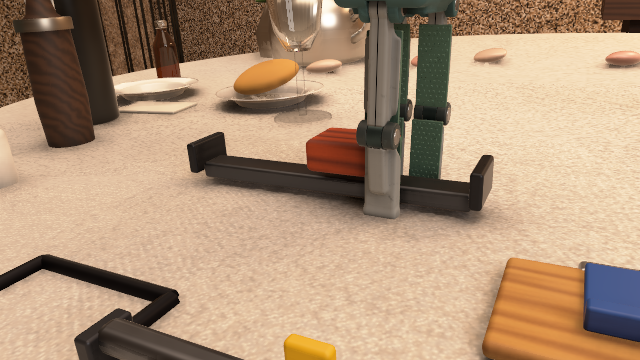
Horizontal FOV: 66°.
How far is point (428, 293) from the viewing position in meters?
0.288

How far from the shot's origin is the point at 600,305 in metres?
0.230

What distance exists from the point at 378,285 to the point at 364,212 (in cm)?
10.2

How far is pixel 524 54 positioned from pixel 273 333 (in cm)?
121.6

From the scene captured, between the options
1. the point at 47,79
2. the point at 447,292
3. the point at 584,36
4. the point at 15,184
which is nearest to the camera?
the point at 447,292

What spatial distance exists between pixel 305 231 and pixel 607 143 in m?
0.380

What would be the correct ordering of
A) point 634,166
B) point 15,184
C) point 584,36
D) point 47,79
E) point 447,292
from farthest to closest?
point 584,36, point 47,79, point 15,184, point 634,166, point 447,292

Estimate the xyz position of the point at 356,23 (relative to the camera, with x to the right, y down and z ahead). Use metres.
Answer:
(0.094, -0.401, 1.262)

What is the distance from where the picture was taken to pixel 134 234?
0.385m

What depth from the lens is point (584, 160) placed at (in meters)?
0.498

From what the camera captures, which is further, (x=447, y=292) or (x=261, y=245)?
(x=261, y=245)

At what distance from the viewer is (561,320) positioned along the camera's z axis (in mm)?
242

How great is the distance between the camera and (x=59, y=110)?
25.34 inches

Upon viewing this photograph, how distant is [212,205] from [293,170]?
0.257 ft

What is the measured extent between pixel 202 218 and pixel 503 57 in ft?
3.154

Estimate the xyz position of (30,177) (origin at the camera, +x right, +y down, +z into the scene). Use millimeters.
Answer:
(-324, -3, 550)

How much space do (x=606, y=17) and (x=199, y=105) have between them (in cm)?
186.0

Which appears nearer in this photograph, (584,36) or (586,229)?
(586,229)

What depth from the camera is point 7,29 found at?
12.397 ft

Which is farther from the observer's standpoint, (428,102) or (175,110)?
(175,110)

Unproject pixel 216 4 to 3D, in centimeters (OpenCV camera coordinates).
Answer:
(-86.9, -147.4, 413.5)

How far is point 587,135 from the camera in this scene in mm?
578

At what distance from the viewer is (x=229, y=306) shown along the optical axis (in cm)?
28.7
